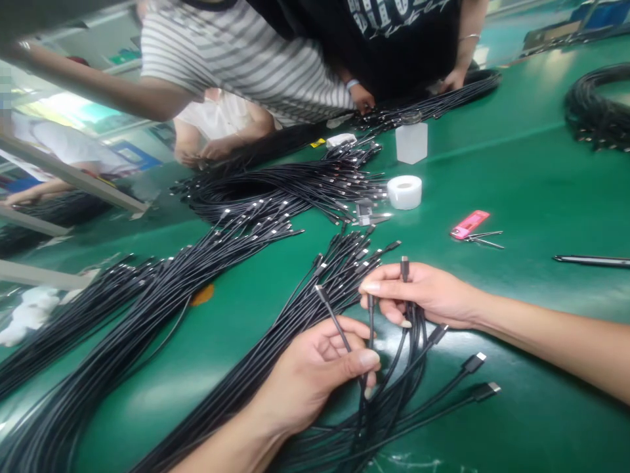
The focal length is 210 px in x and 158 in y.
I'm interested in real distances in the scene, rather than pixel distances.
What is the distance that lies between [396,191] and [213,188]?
483mm

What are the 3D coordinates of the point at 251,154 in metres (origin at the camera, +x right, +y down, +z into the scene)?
(-0.207, -0.375, 0.780)

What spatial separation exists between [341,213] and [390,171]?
198 millimetres

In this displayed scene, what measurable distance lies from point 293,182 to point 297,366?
1.464 ft

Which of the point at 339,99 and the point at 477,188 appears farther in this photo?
the point at 339,99

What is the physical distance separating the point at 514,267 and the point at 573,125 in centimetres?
53.1

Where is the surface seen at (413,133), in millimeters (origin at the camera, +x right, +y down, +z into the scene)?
(211, -291, 415)

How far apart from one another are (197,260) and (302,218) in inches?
8.69

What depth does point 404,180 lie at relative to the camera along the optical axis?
35.2cm

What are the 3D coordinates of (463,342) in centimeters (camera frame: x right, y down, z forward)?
(16.6, 15.8, 20.3)

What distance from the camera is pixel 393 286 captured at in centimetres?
20.4

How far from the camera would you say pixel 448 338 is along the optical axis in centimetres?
21.1

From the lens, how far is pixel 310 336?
217mm

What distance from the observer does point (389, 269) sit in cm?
23.8

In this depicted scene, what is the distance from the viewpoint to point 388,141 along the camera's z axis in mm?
608

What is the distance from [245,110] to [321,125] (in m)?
0.334

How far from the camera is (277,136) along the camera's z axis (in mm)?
843

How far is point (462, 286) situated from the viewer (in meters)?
0.187

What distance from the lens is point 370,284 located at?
0.704 feet
